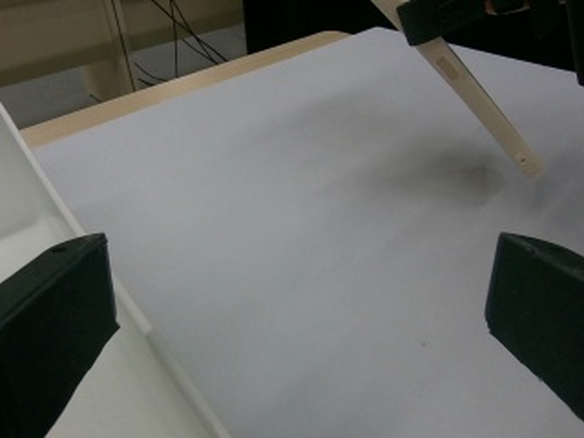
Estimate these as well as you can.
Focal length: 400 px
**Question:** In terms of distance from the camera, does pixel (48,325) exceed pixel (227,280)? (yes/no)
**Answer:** No.

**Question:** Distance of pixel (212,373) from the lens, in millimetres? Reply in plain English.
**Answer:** Looks like 197 millimetres.

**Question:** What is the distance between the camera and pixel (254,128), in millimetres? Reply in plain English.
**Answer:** The camera is 389 millimetres from pixel (254,128).

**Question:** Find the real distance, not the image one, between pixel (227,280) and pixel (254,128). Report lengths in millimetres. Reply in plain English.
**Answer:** Looks like 193 millimetres.

